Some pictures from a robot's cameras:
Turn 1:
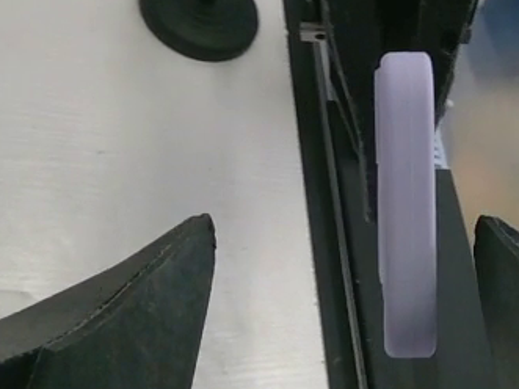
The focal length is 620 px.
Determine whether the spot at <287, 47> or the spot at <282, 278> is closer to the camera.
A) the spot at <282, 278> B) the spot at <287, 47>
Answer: A
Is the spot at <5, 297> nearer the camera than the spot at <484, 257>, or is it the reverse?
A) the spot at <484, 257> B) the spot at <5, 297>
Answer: A
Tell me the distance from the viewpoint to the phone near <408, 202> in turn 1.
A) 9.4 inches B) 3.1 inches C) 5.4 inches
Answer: C
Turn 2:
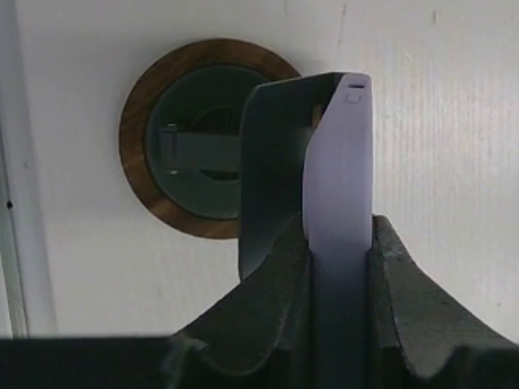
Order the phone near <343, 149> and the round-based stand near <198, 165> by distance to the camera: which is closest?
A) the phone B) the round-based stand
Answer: A
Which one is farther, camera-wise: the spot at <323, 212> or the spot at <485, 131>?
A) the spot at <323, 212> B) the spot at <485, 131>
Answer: B
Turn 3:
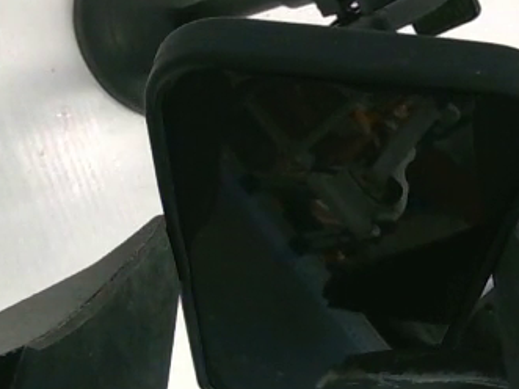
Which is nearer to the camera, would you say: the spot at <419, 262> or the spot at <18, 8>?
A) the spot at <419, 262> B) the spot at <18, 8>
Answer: A
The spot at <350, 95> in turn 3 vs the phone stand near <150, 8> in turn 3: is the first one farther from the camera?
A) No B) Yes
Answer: A
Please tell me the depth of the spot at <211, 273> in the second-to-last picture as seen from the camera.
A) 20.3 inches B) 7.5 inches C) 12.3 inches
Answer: C
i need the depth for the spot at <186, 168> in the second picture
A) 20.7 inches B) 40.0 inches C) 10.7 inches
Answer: C
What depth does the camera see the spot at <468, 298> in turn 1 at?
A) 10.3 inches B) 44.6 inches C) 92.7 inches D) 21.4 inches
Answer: D
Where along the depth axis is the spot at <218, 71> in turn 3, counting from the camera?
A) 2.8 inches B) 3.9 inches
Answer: B
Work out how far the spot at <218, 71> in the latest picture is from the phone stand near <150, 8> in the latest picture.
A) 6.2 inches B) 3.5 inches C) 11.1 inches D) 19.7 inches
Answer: C
